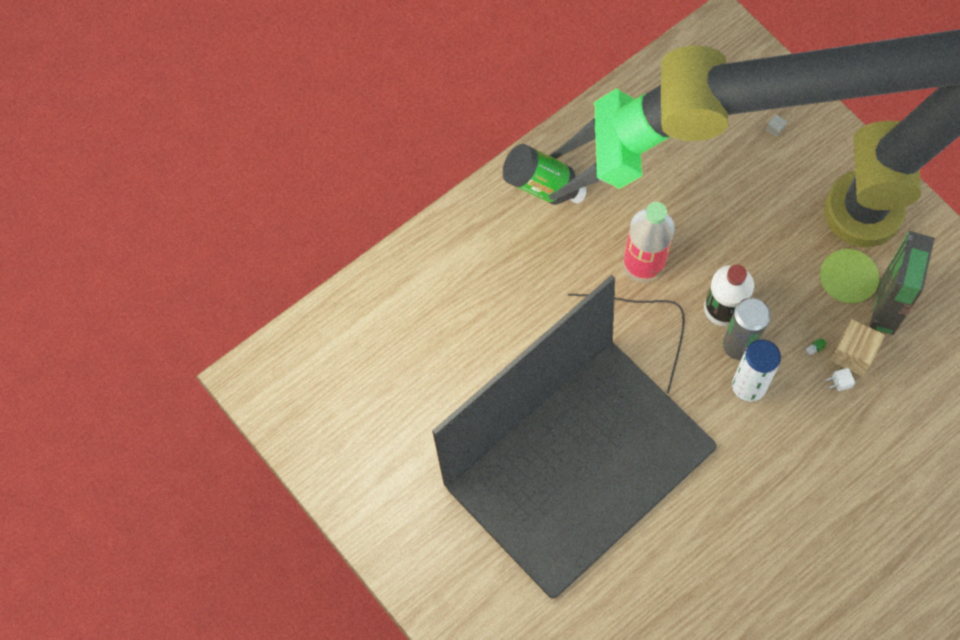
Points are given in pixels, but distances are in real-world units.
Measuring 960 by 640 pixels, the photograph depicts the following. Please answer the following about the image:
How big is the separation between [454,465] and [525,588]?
0.683 feet

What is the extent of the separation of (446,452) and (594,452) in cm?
25.7

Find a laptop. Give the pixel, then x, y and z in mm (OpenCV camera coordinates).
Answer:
[567,447], at (132, 192, 2479)

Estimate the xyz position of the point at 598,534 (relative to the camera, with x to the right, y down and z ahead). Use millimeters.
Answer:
(175, 317, 2429)

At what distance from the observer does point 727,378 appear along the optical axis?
8.322ft

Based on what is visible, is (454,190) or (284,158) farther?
(284,158)

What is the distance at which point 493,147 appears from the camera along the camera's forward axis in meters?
3.71

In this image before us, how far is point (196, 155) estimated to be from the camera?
3.69 m

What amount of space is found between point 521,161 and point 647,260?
246 millimetres

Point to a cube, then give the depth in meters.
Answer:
(857, 348), 2.498 meters

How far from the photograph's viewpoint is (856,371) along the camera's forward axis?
99.75 inches

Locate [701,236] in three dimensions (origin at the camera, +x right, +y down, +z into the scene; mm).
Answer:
(354, -133, 2628)

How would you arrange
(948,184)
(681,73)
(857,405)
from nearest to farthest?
1. (681,73)
2. (857,405)
3. (948,184)

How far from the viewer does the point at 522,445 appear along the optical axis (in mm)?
2479

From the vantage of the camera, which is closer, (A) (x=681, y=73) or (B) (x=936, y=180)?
(A) (x=681, y=73)

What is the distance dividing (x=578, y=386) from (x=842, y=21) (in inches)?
66.70

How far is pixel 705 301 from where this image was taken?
256.8 centimetres

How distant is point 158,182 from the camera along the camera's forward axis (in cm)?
366.3

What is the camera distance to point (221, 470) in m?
3.41
